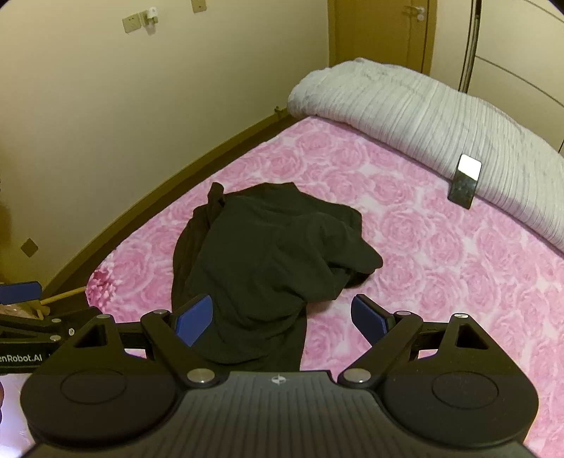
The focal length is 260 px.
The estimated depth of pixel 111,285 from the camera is 50 centimetres.
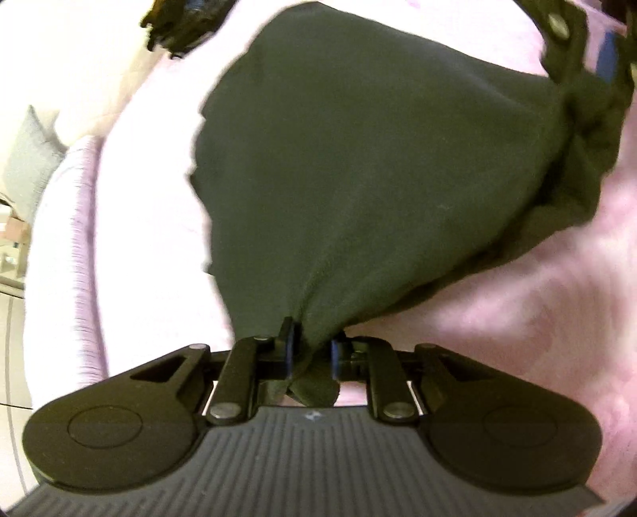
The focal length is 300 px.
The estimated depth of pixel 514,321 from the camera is 15 centimetres.
